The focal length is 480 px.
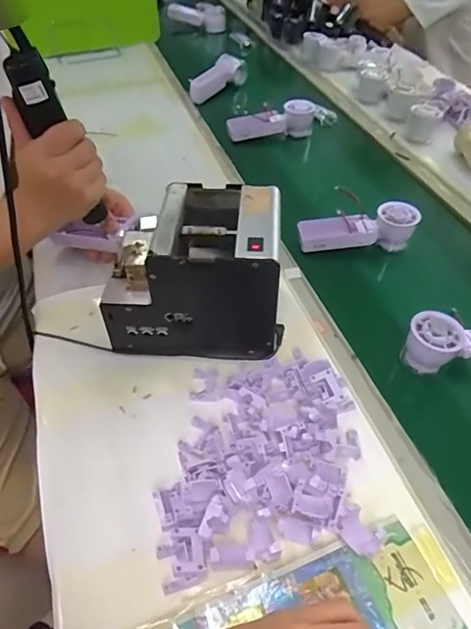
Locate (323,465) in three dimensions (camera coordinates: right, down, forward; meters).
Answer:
(0.080, 0.138, 0.436)

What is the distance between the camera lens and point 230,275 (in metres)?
0.44

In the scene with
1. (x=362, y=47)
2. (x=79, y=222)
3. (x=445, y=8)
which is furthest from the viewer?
(x=445, y=8)

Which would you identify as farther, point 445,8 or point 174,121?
point 445,8

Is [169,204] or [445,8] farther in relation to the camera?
[445,8]

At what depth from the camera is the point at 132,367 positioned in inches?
20.52

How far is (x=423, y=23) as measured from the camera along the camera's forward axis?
1.26 meters

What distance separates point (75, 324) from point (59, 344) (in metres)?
0.03

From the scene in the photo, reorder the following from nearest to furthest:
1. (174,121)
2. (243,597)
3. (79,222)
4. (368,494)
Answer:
1. (243,597)
2. (368,494)
3. (79,222)
4. (174,121)

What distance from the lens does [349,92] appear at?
3.511 feet

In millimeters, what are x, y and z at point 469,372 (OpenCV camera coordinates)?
(269, 67, 548)

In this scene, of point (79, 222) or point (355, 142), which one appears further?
point (355, 142)

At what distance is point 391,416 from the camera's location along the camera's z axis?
0.50 m

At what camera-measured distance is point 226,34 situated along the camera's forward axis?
1343 mm

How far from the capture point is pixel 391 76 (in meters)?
1.02

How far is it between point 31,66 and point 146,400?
0.34 metres

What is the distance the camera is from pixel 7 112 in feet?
1.53

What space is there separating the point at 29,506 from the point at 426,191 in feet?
2.70

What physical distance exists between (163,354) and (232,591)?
0.24 m

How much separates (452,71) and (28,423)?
151.1cm

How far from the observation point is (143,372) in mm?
516

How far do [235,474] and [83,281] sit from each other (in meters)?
0.33

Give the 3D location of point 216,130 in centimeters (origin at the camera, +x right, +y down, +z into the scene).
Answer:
(-4.2, -40.7, 105.5)
